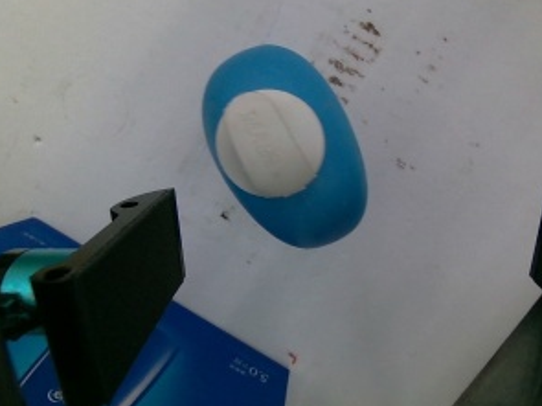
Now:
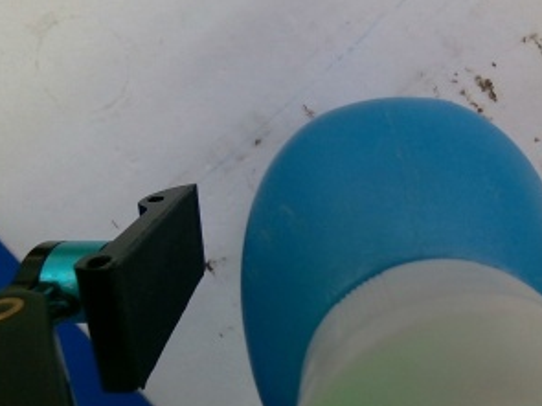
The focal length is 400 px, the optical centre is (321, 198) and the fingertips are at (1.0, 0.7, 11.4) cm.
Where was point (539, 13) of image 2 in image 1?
out of view
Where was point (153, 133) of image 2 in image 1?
[157, 137]
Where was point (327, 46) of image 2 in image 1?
[252, 38]
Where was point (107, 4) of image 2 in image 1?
[98, 60]
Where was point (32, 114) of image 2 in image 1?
[73, 151]
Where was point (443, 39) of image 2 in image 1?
[328, 5]
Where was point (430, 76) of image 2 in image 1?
[328, 33]
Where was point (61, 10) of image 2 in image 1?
[70, 74]
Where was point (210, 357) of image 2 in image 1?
[246, 280]
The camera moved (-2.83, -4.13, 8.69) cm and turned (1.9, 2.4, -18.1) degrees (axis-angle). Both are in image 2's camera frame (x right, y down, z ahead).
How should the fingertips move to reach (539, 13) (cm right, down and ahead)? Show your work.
In image 1: out of view, so can't triangulate
Depth ≈ 20.2 cm
Right of the camera = (x − centre x) × depth / focal length = (539 − 321) × 20.2 / 400 = 11.0 cm
Down from the camera = (y − centre y) × depth / focal length = (13 − 198) × 20.2 / 400 = -9.3 cm
From the fingertips = (right, down, depth) − fingertips = (11.0, -9.3, 20.2) − (1.0, 0.7, 11.4) = (10.0, -10.0, 8.8) cm
If I closed now, would that point be between the fingertips? no
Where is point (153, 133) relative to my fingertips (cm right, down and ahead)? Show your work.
In image 1: (157, 137)
Lens distortion: small
Without the rotation = (157, 137) rotated by (-1.9, -2.4, 18.1) degrees = (164, 98)
Parallax in y = 98 − 133 = -35 px
Pixels from centre = 98 − 198 = -100 px
Depth = (focal length × move down − pixels from centre × move ahead) / parallax = (400 × (-4.13) − (-100) × 8.69) / (-35) = (-1652 − (-869)) / (-35) = -783 / (-35) = 22.4 cm
Right of the camera = (x − centre x) × depth / focal length = (153 − 321) × 22.4 / 400 = -9.4 cm
Down from the camera = (y − centre y) × depth / focal length = (133 − 198) × 22.4 / 400 = -3.6 cm
From the fingertips = (right, down, depth) − fingertips = (-9.4, -3.6, 22.4) − (1.0, 0.7, 11.4) = (-10.4, -4.3, 11.0) cm
If I closed now, would that point be between the fingertips? no
